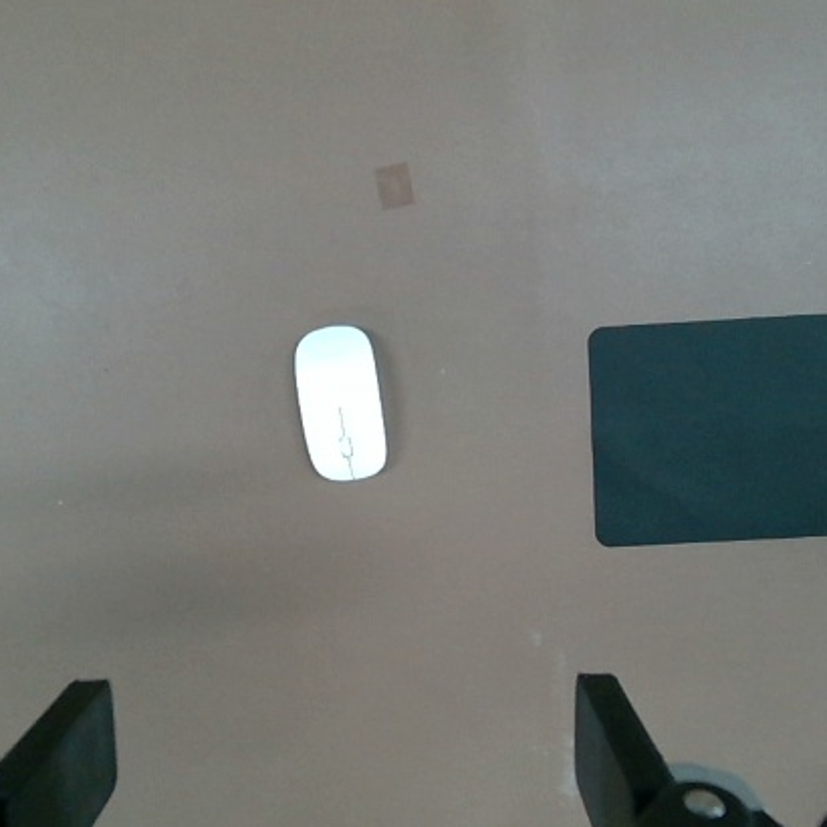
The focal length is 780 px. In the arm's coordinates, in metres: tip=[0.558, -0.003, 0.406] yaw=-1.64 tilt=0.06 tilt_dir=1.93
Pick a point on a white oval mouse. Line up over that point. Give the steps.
White oval mouse: at (339, 398)
Going straight down, the gripper lands at: (416, 416)
Gap right in the image ≈ -0.053 m
Gap up in the image ≈ 0.016 m
Image right, in the arm's axes = (cos(yaw), sin(yaw)) = (cos(-1.64), sin(-1.64)) = (-0.069, -0.998)
Image up, in the arm's axes = (-sin(yaw), cos(yaw)) = (0.998, -0.069)
Move = gap right × image right + gap up × image up = -0.053 × (-0.069, -0.998) + 0.016 × (0.998, -0.069) = (0.020, 0.052) m
Goal = tip + move = (0.558, -0.003) + (0.020, 0.052) = (0.578, 0.049) m
Distance to move = √(0.020² + 0.052²) = 0.056 m
Lined up already (within 0.02 m)? 0.056 ≥ 0.02, so no
